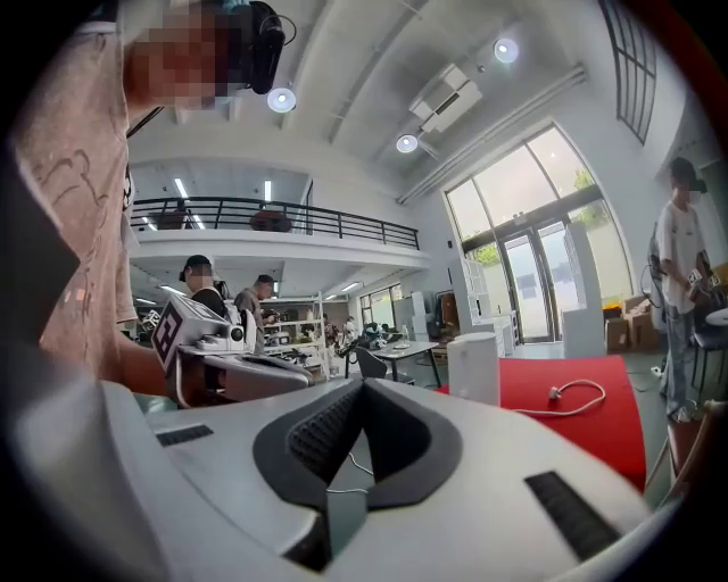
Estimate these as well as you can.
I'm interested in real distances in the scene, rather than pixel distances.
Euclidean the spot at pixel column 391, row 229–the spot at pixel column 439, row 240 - 121 centimetres
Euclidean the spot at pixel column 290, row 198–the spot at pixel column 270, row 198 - 61 centimetres
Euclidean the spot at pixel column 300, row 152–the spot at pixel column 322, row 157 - 53 centimetres
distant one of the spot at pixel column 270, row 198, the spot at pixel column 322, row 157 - The spot at pixel column 270, row 198
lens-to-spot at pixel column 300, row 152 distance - 323 centimetres
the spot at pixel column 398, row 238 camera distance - 413 centimetres
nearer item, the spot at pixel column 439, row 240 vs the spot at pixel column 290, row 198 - The spot at pixel column 439, row 240
